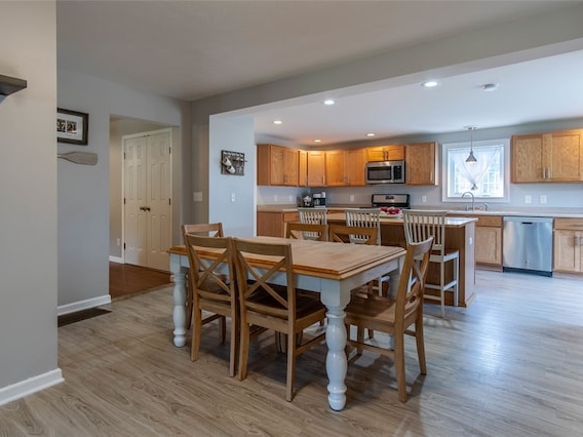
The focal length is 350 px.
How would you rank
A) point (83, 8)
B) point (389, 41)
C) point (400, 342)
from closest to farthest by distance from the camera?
1. point (400, 342)
2. point (83, 8)
3. point (389, 41)

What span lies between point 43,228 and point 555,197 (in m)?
6.48

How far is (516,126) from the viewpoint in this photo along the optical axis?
556 centimetres

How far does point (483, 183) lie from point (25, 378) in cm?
643

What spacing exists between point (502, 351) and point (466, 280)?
3.76ft

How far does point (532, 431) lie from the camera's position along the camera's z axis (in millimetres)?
1643

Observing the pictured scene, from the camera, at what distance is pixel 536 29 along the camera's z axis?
2.35 metres

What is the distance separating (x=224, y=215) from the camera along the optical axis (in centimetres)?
453

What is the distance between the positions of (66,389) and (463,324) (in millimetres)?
2977

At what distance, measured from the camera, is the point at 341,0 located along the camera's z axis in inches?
86.1

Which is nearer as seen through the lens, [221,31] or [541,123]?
[221,31]

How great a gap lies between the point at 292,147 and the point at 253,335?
569 cm

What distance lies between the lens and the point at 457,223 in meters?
3.41

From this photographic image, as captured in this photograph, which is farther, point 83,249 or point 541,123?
point 541,123

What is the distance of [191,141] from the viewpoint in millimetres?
4551

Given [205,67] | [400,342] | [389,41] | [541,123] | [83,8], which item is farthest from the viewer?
[541,123]

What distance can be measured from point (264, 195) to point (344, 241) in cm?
307

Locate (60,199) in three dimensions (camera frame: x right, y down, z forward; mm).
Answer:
(-2174, -178, 3363)

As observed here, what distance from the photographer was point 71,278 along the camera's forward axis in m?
3.49

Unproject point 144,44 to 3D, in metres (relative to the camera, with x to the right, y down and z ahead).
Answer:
(-1.17, -1.39, 2.83)

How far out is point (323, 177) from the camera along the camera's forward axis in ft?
24.2

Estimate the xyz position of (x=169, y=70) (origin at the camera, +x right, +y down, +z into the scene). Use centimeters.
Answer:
(-116, -142, 340)

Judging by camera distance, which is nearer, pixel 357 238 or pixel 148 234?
pixel 357 238
